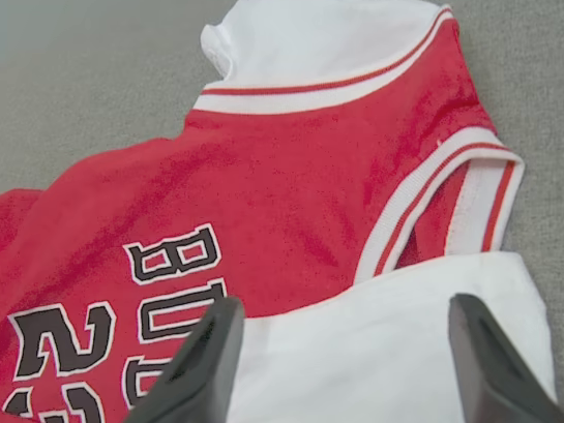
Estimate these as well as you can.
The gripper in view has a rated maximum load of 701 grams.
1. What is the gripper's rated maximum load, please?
701 grams
2. I'm wondering how far the red basketball jersey seen at (298, 173) is from the point at (123, 194). Answer in inches. Leave out the unit.
4.2
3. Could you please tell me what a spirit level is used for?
A spirit level is used to check whether a surface is perfectly horizontal or vertical.
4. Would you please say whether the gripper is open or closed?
The gripper is open.
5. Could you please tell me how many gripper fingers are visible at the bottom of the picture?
Two fingers
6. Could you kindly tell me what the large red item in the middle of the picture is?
It is a red basketball jersey with white trim.
7. Depth ordering question: the point at (324, 363) in front of the point at (42, 236) relative to the camera? Reply YES or NO.
YES
8. Please tell me the depth of the red basketball jersey seen at (298, 173) as seen from the camera. Answer in inches. Leave out the unit.
9.6
